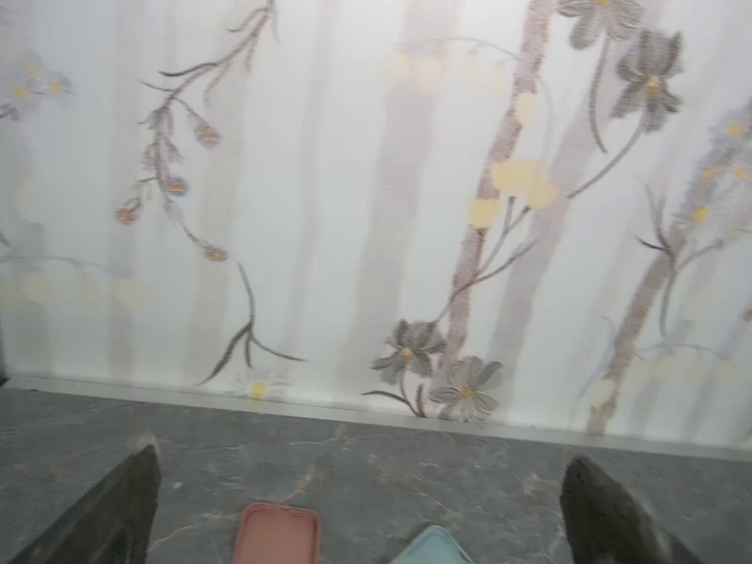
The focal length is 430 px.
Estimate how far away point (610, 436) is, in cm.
64.0
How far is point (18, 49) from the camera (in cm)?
39.6
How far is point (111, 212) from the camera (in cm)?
46.3
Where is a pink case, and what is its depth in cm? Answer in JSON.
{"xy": [277, 559], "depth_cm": 38.0}
